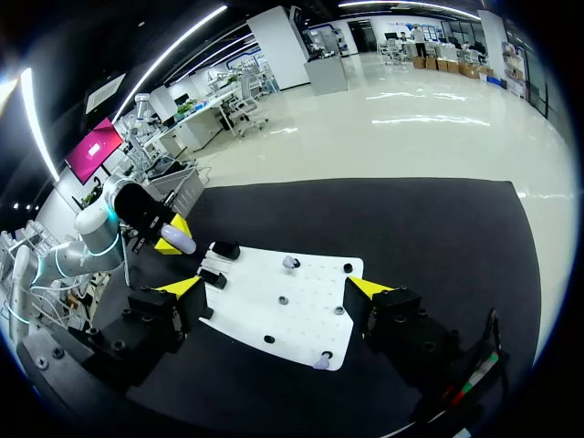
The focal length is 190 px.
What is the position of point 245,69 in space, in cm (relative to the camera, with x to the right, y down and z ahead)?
(-94.9, -386.6, 409.6)

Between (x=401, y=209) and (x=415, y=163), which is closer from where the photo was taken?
(x=401, y=209)

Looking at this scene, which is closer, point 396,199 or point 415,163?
point 396,199

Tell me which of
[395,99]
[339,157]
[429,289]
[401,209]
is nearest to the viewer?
[429,289]

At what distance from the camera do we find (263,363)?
20.2 cm

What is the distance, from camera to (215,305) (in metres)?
0.287

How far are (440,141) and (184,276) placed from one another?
214.2cm

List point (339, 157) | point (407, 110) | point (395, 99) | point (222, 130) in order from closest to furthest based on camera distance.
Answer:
point (339, 157)
point (407, 110)
point (395, 99)
point (222, 130)

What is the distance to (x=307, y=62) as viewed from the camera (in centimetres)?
285.8

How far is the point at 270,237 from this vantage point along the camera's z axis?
348 mm

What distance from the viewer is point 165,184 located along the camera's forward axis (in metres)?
0.660

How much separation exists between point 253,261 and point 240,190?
0.232 meters

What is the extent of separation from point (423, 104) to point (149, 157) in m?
4.229

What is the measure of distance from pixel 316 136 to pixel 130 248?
2.165 meters

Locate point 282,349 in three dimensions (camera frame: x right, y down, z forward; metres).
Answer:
(0.002, 0.179, 0.208)

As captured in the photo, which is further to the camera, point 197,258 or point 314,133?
point 314,133

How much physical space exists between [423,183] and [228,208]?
435 mm

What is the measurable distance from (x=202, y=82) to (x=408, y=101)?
19.903ft

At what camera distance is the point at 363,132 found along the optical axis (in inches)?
73.55

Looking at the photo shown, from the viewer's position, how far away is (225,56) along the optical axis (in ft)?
15.248

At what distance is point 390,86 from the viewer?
265.6 cm

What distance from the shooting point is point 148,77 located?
130.56 inches

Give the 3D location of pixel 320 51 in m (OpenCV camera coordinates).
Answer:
(0.880, -3.596, 3.106)
